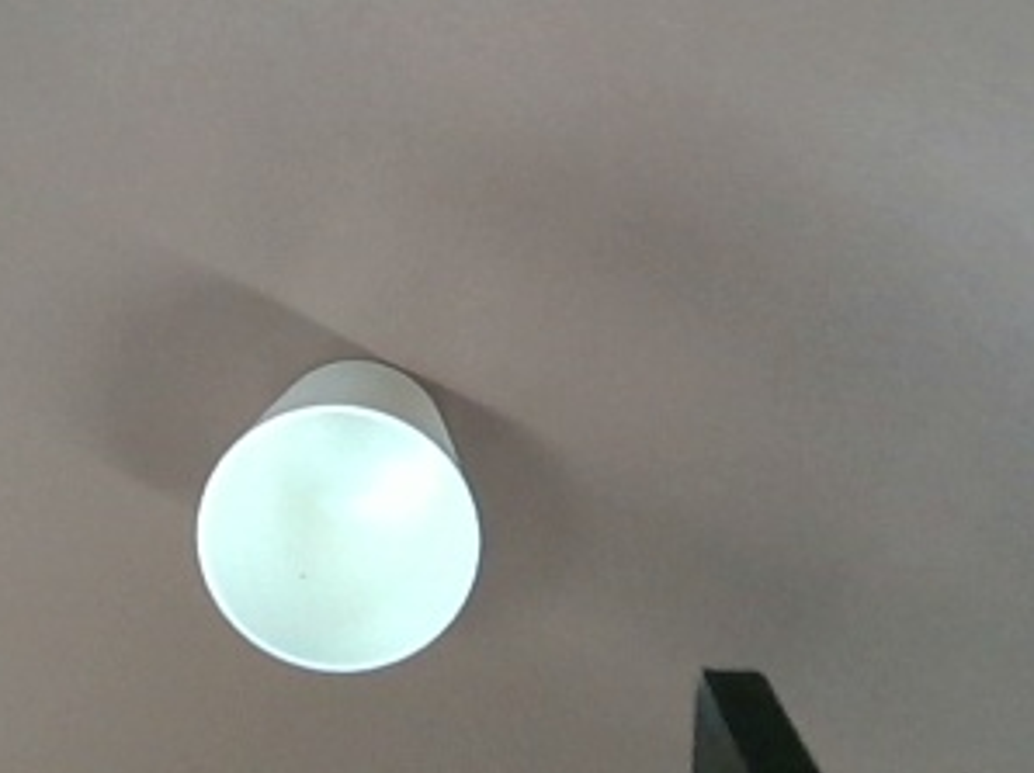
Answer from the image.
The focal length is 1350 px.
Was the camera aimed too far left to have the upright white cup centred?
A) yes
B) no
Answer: B
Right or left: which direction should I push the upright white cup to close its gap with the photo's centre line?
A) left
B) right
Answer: B
